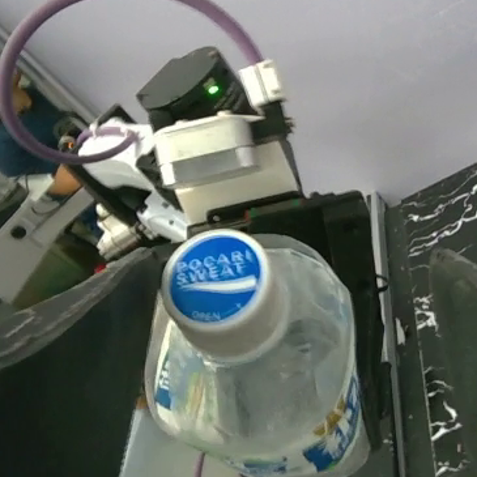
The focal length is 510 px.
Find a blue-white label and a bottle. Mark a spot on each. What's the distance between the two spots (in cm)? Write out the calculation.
Blue-white label: at (214, 275), depth ≈ 13.2 cm
Bottle: at (252, 379), depth ≈ 14.3 cm
Gap in the image plane ≈ 3.2 cm
Depth gap = 14.3 − 13.2 = 1.1 cm
Distance = √(gap in the image plane² + depth gap²) = √(3.2² + 1.1²) = 3.4 cm
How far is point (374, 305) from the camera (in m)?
0.264
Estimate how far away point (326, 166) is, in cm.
85.4
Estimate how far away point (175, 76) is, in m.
0.307
